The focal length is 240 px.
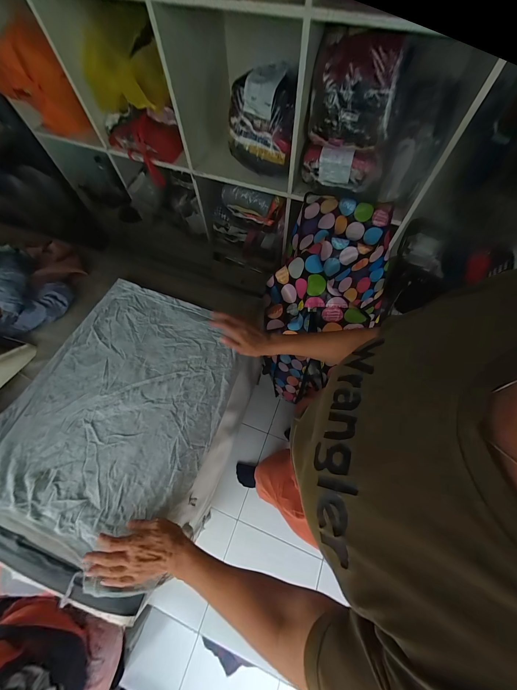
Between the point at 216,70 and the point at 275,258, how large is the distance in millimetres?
738

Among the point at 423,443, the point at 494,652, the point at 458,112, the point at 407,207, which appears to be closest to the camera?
the point at 494,652

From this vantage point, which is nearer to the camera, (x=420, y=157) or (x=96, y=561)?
(x=96, y=561)

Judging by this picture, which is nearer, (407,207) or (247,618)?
(247,618)

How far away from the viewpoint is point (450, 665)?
0.436 ft

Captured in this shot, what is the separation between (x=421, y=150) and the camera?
2.431ft

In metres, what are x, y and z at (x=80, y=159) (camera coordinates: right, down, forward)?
(-0.957, -0.996, 1.314)

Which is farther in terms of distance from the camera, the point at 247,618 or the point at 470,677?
the point at 247,618

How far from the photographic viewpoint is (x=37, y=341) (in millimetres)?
618

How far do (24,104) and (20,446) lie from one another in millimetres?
1444

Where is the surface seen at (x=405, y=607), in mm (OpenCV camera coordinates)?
(94, 168, 157)

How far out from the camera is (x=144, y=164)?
107.6 centimetres

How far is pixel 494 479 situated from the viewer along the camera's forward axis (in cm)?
14.8

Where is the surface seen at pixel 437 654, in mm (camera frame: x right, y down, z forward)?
(101, 175, 138)

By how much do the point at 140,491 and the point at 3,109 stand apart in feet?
5.606

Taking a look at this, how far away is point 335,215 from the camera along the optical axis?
2.433 feet

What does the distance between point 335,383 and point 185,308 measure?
46.8 centimetres

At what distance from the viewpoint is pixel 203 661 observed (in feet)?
4.047

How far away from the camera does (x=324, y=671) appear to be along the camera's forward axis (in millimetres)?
215

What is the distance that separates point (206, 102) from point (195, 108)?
46 millimetres

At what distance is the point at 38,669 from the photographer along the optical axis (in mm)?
731

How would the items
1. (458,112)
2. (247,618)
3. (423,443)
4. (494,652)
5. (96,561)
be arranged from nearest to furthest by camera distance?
(494,652) < (423,443) < (247,618) < (96,561) < (458,112)

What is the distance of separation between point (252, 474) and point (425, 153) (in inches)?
54.30
